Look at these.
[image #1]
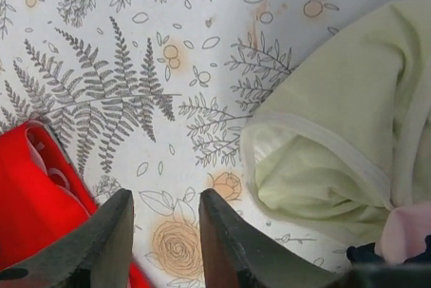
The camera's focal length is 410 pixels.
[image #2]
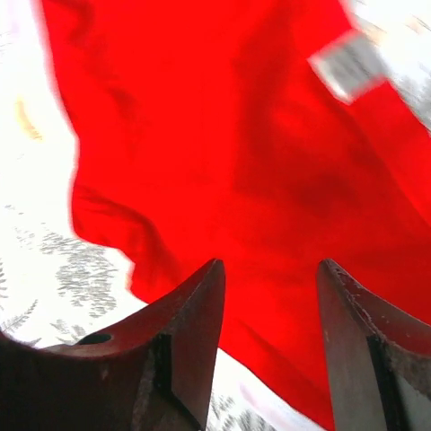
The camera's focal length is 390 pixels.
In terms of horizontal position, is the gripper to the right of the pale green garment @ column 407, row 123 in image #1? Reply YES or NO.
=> NO
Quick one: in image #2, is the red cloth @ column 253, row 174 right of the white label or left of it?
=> left
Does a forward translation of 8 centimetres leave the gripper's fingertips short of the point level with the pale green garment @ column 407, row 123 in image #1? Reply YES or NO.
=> NO
